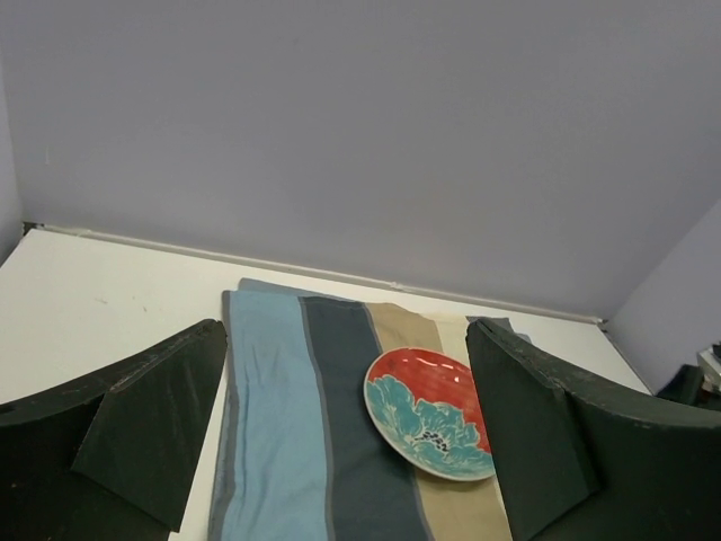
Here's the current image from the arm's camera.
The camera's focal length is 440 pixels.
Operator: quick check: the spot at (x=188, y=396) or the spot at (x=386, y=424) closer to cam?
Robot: the spot at (x=188, y=396)
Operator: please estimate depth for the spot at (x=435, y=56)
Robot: 611 mm
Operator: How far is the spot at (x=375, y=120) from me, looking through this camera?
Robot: 657 mm
